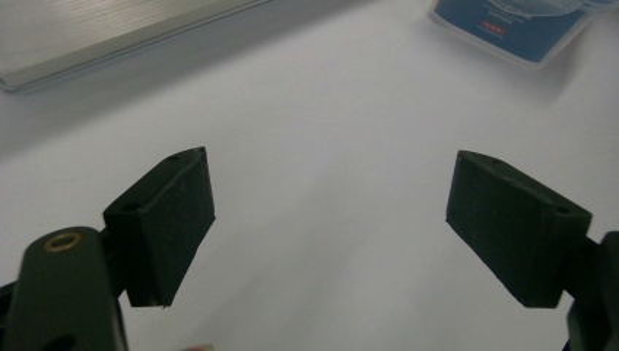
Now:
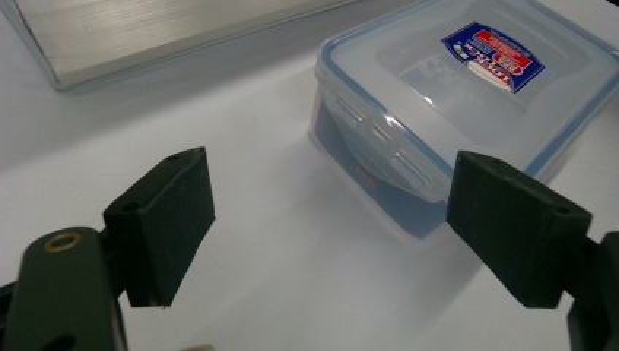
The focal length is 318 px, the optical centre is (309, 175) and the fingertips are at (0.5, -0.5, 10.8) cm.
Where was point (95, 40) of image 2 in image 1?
[44, 34]
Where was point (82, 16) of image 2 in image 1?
[30, 8]
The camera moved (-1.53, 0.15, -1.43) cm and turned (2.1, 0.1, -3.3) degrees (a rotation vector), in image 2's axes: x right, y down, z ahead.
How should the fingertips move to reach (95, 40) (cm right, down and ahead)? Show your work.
Same point in image 1: (44, 34)
Lens distortion: small
Corrected for the turn = (44, 34) rotated by (-2.1, -0.1, 3.3) degrees = (55, 33)
Disparity in x = 55 - 95 = -40 px
Pixels from centre = 55 - 309 = -254 px
Depth = (focal length × move right - pixels from centre × move ahead) / disparity = (318 × (-1.53) - (-254) × (-1.43)) / (-40) = (-486.54 - 363.22) / (-40) = -849.76 / (-40) = 21.2 cm
Right of the camera ≈ -14.4 cm
Down from the camera ≈ -9.1 cm
From the fingertips = (right, down, depth) - fingertips = (-14.4, -9.1, 21.2) - (0.5, -0.5, 10.8) = (-14.9, -8.6, 10.4) cm
Would closing now pinch that exact spot? no
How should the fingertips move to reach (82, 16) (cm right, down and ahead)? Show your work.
Same point in image 1: (30, 8)
Lens distortion: small
Corrected for the turn = (30, 8) rotated by (-2.1, -0.1, 3.3) degrees = (44, 7)
Disparity in x = 44 - 82 = -38 px
Pixels from centre = 44 - 309 = -265 px
Depth = (focal length × move right - pixels from centre × move ahead) / disparity = (318 × (-1.53) - (-265) × (-1.43)) / (-38) = (-486.54 - 378.95) / (-38) = -865.49 / (-38) = 22.8 cm
Right of the camera ≈ -16.5 cm
Down from the camera ≈ -11.5 cm
From the fingertips = (right, down, depth) - fingertips = (-16.5, -11.5, 22.8) - (0.5, -0.5, 10.8) = (-17.0, -11.0, 12.0) cm
Would closing now pinch that exact spot? no
